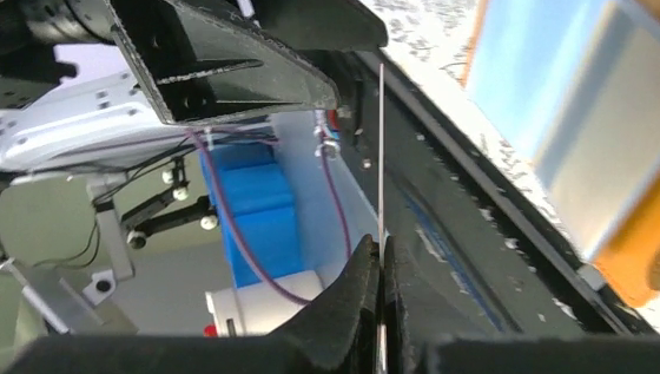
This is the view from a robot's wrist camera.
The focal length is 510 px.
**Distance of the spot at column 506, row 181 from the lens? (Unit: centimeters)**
27.7

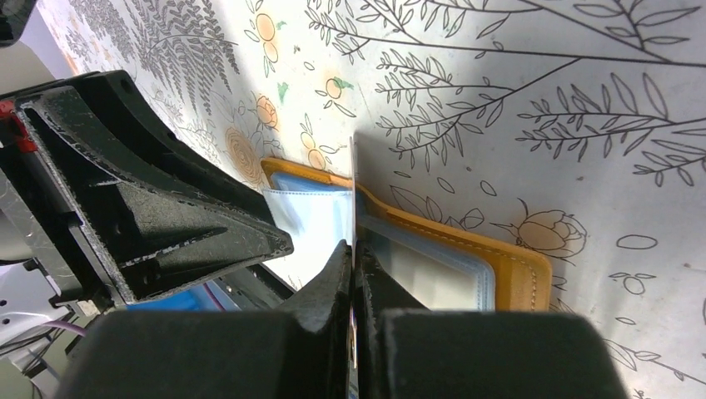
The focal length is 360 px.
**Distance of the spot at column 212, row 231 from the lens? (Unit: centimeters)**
17.9

